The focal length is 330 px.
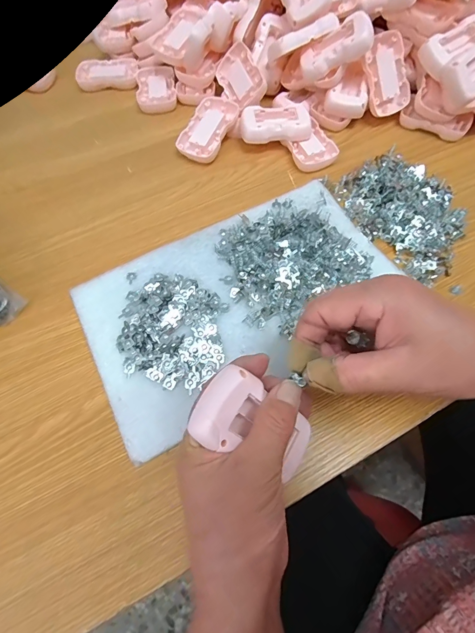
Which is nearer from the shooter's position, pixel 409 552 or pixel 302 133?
pixel 409 552

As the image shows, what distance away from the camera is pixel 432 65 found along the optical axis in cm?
41.1

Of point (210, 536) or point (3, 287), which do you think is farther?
point (3, 287)

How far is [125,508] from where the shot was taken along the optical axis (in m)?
0.261

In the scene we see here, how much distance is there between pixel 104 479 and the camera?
271mm

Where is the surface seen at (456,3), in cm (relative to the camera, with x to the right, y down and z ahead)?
(28.3, -40.5, 43.3)

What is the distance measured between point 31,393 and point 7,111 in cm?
43.9

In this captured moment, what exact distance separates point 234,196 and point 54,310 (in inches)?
9.46

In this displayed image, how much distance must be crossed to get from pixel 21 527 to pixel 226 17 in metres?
0.605

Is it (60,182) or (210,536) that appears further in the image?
(60,182)

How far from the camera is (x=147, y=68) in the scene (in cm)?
50.6

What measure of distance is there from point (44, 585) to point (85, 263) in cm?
28.1

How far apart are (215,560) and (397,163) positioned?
450mm

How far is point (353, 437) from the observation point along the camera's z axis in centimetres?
28.2

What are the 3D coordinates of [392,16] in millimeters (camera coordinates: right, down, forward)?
(202, -392, 437)

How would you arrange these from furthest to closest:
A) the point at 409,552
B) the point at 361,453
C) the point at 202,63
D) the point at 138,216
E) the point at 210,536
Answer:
the point at 202,63 > the point at 138,216 > the point at 409,552 > the point at 361,453 > the point at 210,536

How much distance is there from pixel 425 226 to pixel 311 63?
25.2 centimetres

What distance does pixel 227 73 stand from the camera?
471 mm

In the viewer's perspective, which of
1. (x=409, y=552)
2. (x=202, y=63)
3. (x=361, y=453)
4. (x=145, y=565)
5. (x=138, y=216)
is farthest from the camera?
(x=202, y=63)

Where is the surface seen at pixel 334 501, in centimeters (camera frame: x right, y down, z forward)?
(12.1, 23.2, 41.8)

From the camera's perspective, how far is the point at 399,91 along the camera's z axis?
0.446 m

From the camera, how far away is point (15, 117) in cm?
48.6

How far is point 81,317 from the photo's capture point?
0.325 meters
